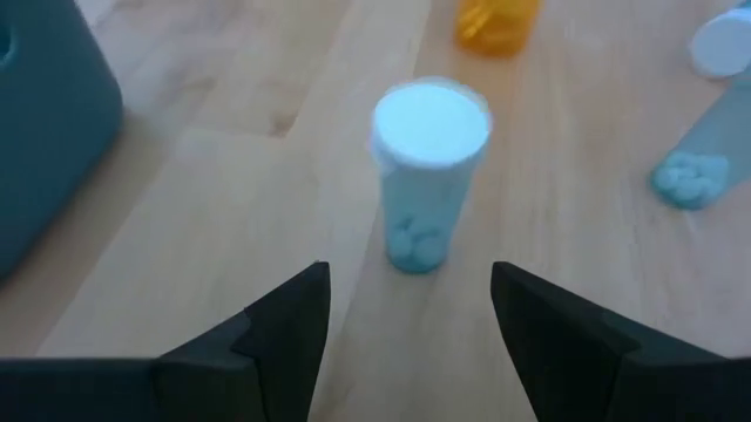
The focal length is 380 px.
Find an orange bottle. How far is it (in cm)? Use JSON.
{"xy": [494, 21], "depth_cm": 17.5}
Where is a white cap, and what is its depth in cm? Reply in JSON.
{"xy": [431, 115], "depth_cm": 8.6}
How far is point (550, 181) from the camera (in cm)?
15.0
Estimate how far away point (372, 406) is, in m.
0.110
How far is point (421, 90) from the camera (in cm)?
9.0
